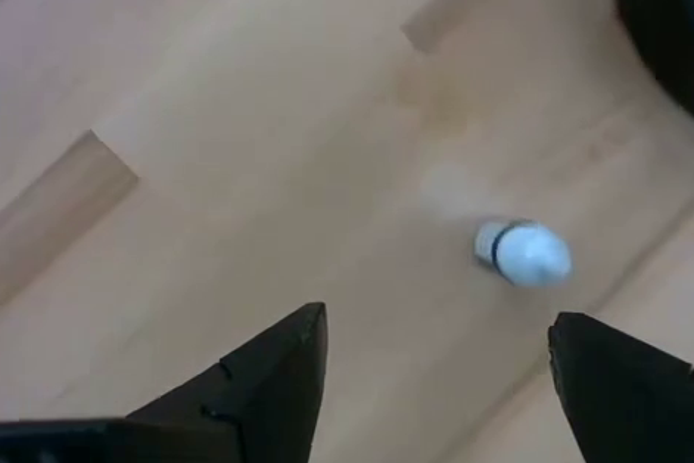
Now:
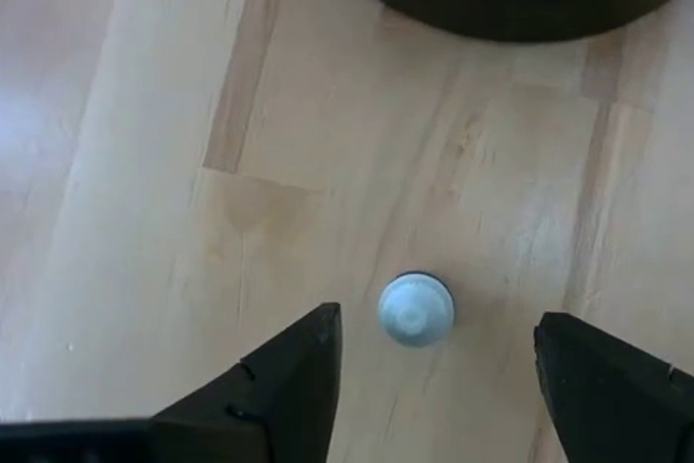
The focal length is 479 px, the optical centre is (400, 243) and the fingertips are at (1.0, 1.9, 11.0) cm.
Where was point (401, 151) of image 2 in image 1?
[557, 126]
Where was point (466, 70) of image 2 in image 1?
[638, 101]
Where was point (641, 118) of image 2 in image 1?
out of view
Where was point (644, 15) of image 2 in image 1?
out of view
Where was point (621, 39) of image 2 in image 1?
out of view
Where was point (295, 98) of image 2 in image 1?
[506, 28]
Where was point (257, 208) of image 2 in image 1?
[423, 93]
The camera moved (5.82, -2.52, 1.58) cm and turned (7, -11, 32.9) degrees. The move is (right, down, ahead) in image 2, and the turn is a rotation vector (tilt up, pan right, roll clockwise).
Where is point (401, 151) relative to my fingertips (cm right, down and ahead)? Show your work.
Same point in image 1: (557, 126)
Lens distortion: small
Without the rotation = (557, 126) rotated by (-7, 11, -32.9) degrees = (576, 83)
Shift in x = 576 - 401 = 175 px
Pixels from centre = 576 - 400 = 176 px
Depth = (focal length · move right - pixels from centre · move ahead) / shift = (479 · 5.82 - 176 · 1.58) / 175 = (2787.78 - 278.08) / 175 = 2509.7 / 175 = 14.3 cm
Right of the camera = (x - centre x) · depth / focal length = (401 - 400) · 14.3 / 479 = 0.0 cm
Down from the camera = (y - centre y) · depth / focal length = (151 - 243) · 14.3 / 479 = -2.7 cm
Offset = (right, down, depth) - fingertips = (0.0, -2.7, 14.3) - (1.0, 1.9, 11.0) = (-1.0, -4.6, 3.3) cm
Between the fingers? no
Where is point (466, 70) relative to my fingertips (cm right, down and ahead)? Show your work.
Same point in image 1: (638, 101)
Lens distortion: small
Without the rotation = (638, 101) rotated by (-7, 11, -32.9) degrees = (635, 12)
Shift in x = 635 - 466 = 169 px
Pixels from centre = 635 - 400 = 235 px
Depth = (focal length · move right - pixels from centre · move ahead) / shift = (479 · 5.82 - 235 · 1.58) / 169 = (2787.78 - 371.3) / 169 = 2416.48 / 169 = 14.3 cm
Right of the camera = (x - centre x) · depth / focal length = (466 - 400) · 14.3 / 479 = 2.0 cm
Down from the camera = (y - centre y) · depth / focal length = (70 - 243) · 14.3 / 479 = -5.2 cm
Offset = (right, down, depth) - fingertips = (2.0, -5.2, 14.3) - (1.0, 1.9, 11.0) = (1.0, -7.1, 3.3) cm
Between the fingers? no
